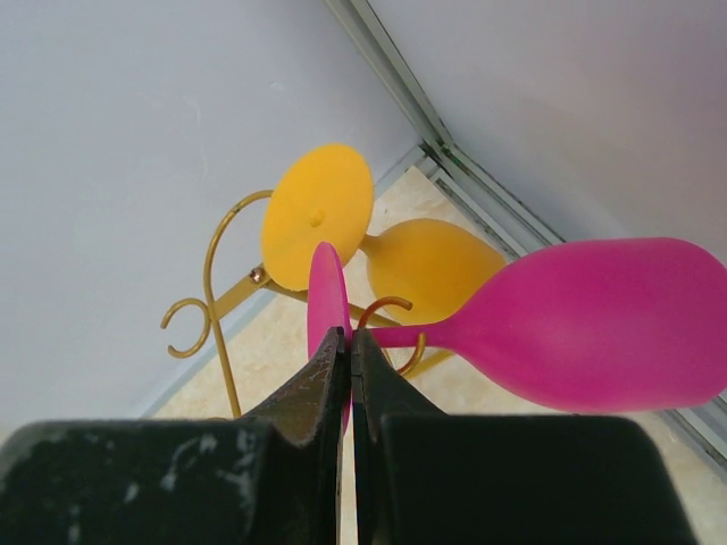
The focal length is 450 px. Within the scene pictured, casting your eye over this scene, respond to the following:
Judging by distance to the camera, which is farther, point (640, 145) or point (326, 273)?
point (640, 145)

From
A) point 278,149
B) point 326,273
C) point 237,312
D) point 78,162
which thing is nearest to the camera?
point 326,273

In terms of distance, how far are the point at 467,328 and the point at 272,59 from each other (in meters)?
0.403

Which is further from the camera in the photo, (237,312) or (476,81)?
(237,312)

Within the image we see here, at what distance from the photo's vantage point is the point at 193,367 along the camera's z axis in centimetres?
73.1

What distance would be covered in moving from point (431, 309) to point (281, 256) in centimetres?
9.9

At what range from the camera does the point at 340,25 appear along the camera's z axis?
464mm

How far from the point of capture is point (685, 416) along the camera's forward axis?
1.291 feet

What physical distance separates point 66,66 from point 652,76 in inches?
17.29

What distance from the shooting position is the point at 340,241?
21.7 centimetres

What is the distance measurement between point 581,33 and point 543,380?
0.160 m

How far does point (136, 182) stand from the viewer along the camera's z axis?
487 mm

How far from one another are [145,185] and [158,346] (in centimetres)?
29.9

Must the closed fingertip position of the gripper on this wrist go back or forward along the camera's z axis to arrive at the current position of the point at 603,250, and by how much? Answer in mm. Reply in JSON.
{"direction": "forward", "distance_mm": 29}

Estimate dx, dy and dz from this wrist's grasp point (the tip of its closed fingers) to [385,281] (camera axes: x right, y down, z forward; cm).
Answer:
(1.8, -1.7, 13.4)

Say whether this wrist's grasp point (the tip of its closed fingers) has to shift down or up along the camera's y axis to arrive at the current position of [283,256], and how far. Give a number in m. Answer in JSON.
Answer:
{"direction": "up", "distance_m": 0.030}

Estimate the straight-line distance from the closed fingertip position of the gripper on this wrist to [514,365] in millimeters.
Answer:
67

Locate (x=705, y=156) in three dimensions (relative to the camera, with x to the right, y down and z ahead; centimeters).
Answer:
(15.7, -5.5, 20.2)

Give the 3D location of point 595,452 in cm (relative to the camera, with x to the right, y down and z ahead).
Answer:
(1.7, 1.3, 3.3)

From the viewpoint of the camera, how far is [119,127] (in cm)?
43.8

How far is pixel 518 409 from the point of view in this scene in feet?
1.518

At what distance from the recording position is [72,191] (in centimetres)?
45.9

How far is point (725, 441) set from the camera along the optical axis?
1.241 ft

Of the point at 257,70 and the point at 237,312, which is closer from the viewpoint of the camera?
the point at 257,70

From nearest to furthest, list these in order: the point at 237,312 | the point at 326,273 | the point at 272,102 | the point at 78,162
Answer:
1. the point at 326,273
2. the point at 78,162
3. the point at 272,102
4. the point at 237,312

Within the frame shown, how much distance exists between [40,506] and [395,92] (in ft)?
1.881

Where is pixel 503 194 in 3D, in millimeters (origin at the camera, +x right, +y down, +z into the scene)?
(185, -107, 584)
